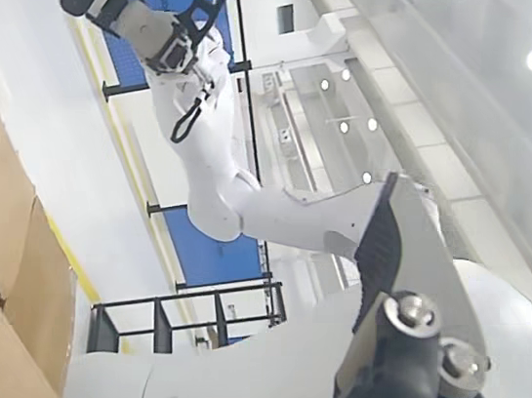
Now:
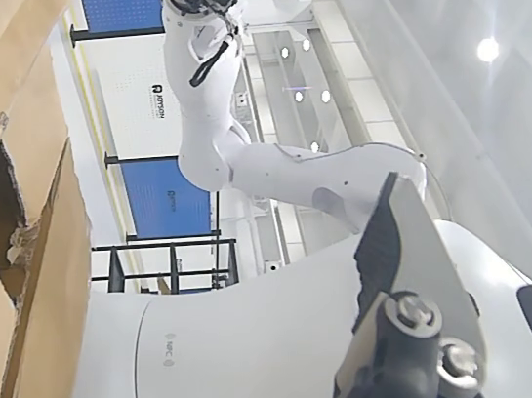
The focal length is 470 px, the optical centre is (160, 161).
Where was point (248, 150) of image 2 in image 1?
[256, 197]
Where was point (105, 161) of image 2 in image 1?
[148, 210]
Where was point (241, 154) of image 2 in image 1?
[249, 201]
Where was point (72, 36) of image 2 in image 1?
[105, 92]
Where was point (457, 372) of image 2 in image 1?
on the gripper
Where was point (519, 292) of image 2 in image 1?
out of view
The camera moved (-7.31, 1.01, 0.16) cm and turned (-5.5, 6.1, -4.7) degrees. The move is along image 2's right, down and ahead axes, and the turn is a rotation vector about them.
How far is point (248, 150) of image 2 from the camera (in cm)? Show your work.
In image 1: (256, 197)
Lens distortion: small
Without the rotation = (256, 197) rotated by (5.5, -6.1, 4.7) degrees = (203, 157)
Parallax in x = 203 - 248 = -45 px
Pixels from centre = 203 - 160 = 43 px
Depth = (focal length * move right - pixels from centre * move ahead) / parallax = (470 * (-7.31) - 43 * 0.16) / (-45) = (-3435.7 - 6.88) / (-45) = -3442.58 / (-45) = 76.5 cm
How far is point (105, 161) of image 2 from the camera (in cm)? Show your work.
In image 1: (148, 210)
Lens distortion: small
Without the rotation = (148, 210) rotated by (5.5, -6.1, 4.7) degrees = (96, 162)
Parallax in x = 96 - 105 = -9 px, too small to triangulate
Depth by eye: about 422.2 cm
